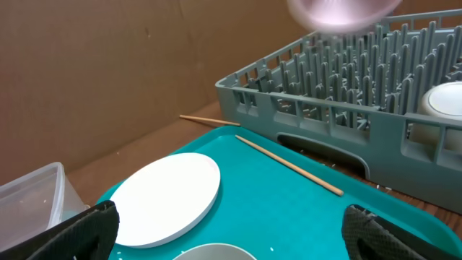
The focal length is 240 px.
Prompt: How far is the white plate at (x=162, y=198) from my fingertips? No need to be exact. Don't use digits.
Response: three hundred one millimetres

